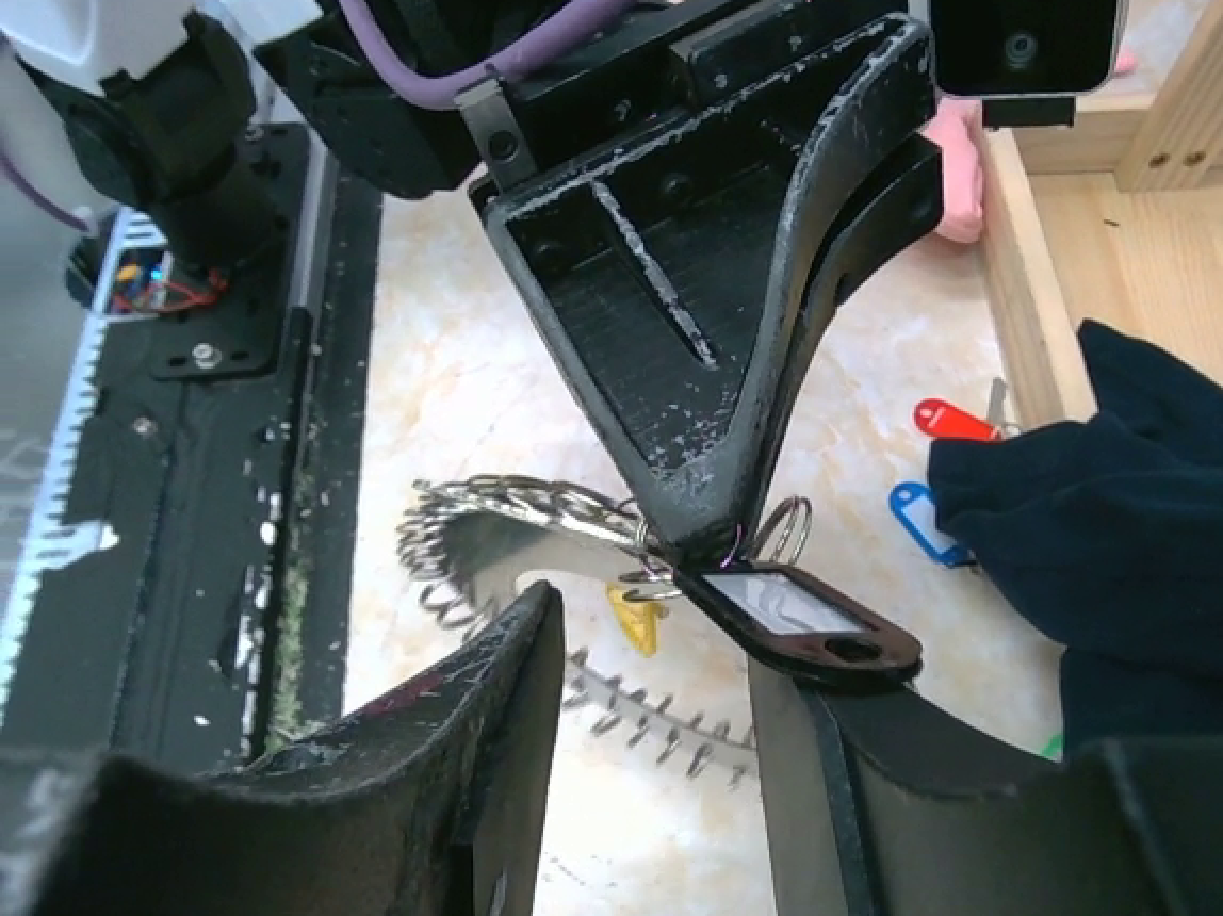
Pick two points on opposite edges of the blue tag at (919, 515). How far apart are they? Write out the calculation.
Real size ≈ 4.9 cm
Edges: (900, 484), (953, 567)
Size in pixels = sqrt((953 - 900)^2 + (567 - 484)^2) = 98 px
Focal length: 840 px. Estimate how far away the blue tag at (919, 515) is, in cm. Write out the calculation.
Depth = focal length * real size / size in pixels = 840 * 4.9 / 98 = 42.0 cm
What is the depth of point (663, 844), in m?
0.356
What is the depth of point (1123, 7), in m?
0.182
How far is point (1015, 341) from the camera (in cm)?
44.1
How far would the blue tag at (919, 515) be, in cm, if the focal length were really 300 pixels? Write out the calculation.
Depth = focal length * real size / size in pixels = 300 * 4.9 / 98 = 15.0 cm
